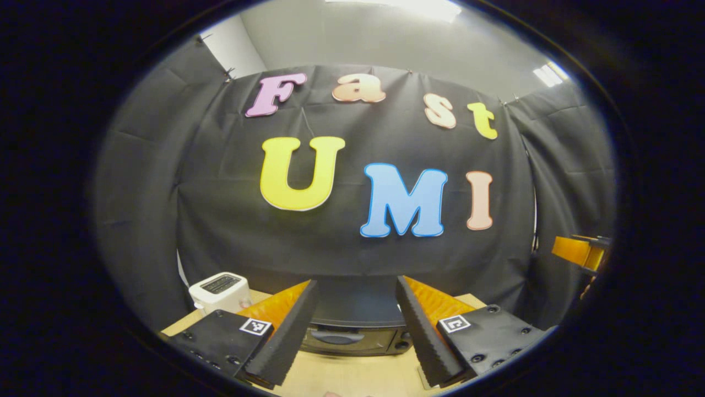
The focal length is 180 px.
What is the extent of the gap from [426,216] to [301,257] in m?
0.53

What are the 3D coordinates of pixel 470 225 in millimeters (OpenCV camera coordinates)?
(536, 117, 672)

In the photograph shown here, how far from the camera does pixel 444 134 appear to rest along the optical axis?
0.68 meters

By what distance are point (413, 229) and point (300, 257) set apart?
0.47 meters

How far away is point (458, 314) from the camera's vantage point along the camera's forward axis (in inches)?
2.73

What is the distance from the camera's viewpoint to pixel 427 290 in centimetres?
11.2

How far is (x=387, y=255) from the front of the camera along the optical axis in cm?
65.7

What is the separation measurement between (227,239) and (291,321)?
76.9cm

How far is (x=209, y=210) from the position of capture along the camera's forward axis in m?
0.62

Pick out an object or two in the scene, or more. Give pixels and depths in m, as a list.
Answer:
- white toaster [220,290]: 0.365 m
- electric oven [352,330]: 0.291 m

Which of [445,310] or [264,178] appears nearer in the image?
[445,310]

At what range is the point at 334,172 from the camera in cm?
65.9

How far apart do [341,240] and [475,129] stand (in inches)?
36.51

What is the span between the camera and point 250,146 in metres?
0.65

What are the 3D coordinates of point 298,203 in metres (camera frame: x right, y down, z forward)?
(-0.205, 0.002, 0.643)

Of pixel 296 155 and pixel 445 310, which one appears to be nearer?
pixel 445 310

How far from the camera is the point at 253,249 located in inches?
24.96
